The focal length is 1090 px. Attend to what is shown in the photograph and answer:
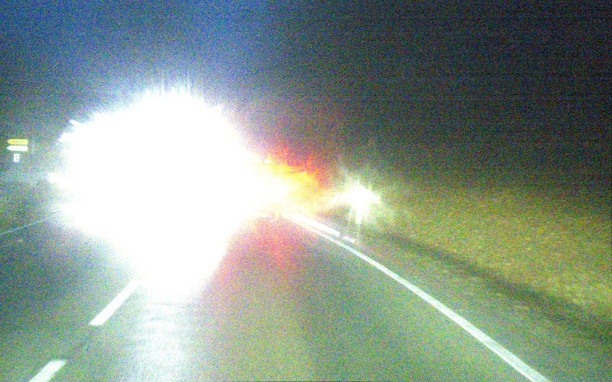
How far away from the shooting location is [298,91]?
74.8 metres

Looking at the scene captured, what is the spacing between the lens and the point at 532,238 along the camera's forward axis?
1723 cm

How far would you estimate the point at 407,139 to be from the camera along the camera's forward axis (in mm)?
42468

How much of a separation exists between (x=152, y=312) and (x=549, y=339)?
442 cm

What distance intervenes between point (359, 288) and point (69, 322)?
4.62 m

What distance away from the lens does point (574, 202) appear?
60.5 ft

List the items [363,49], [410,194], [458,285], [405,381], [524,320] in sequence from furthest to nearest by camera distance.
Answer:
[363,49] > [410,194] > [458,285] > [524,320] > [405,381]

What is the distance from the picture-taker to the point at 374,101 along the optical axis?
46465mm

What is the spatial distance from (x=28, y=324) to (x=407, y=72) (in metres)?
30.6

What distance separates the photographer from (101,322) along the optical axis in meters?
10.6

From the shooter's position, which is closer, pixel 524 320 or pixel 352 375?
pixel 352 375

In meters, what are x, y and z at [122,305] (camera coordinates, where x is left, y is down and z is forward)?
(1.99, 1.29, 11.97)

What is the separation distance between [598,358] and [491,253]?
962cm

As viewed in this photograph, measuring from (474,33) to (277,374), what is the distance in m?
23.9

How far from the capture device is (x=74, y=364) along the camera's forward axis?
27.3 feet

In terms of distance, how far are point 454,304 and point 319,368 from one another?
4.22 m

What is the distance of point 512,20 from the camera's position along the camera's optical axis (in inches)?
1082

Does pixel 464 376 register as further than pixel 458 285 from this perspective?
No

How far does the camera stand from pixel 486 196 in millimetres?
24429

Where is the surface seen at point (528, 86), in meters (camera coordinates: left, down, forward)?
(-5.96, -2.67, 29.06)

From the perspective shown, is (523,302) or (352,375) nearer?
(352,375)

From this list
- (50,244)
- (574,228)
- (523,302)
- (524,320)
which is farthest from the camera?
(50,244)

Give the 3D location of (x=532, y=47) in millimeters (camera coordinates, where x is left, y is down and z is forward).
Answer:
(-6582, -4004, 31452)
